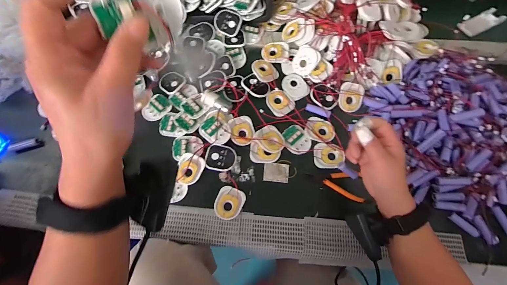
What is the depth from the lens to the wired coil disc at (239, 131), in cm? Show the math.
Edges: (241, 115), (241, 146)
Real span across the view ≈ 6.0 cm
Span in pixels = 146 − 115 = 31 px
Focal length ≈ 260 px
Depth = focal length × real span / span in pixels = 260 × 6.0 / 31 = 50.3 cm
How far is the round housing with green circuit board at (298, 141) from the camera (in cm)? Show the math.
Edges: (287, 127), (305, 152)
Real span across the view ≈ 6.1 cm
Span in pixels = √((305 − 287)² + (152 − 127)²) = 31 px
Depth = focal length × real span / span in pixels = 260 × 6.1 / 31 = 51.2 cm
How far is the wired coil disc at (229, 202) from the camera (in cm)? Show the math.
Edges: (235, 188), (221, 219)
Real span across the view ≈ 6.2 cm
Span in pixels = √((235 − 221)² + (219 − 188)²) = 34 px
Depth = focal length × real span / span in pixels = 260 × 6.2 / 34 = 47.4 cm
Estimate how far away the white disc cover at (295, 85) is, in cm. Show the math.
Edges: (286, 75), (303, 97)
Real span across the view ≈ 6.0 cm
Span in pixels = √((303 − 286)² + (97 − 75)²) = 28 px
Depth = focal length × real span / span in pixels = 260 × 6.0 / 28 = 55.7 cm
